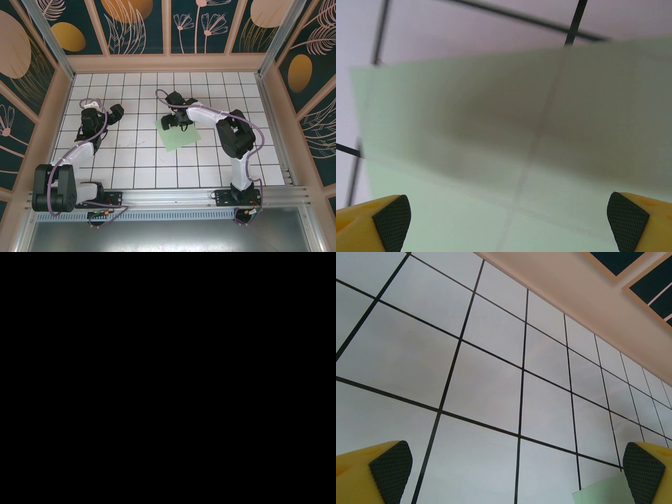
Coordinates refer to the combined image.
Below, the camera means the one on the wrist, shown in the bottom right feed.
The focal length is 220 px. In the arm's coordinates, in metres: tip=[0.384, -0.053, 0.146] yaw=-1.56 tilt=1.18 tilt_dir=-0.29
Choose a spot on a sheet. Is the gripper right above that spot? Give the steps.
Sheet: pixel (605, 494)
Going straight down, the gripper lands at: (421, 489)
Gap right in the picture ≈ 0.247 m
Gap up in the picture ≈ 0.012 m (measured parallel to the ground, though from here the point appears below the landing spot)
Picture right, in the arm's axes = (cos(yaw), sin(yaw)) = (cos(-1.56), sin(-1.56)) = (0.011, -1.000)
Picture up, in the arm's axes = (-sin(yaw), cos(yaw)) = (1.000, 0.011)
Move = gap right * picture right + gap up * picture up = 0.247 * (0.011, -1.000) + 0.012 * (1.000, 0.011) = (0.015, -0.247) m
Goal = tip + move = (0.384, -0.053) + (0.015, -0.247) = (0.399, -0.300) m
Length of the move = sqrt(0.015^2 + (-0.247)^2) = 0.247 m
Lined up (within 0.02 m)? 0.247 >= 0.02, so no
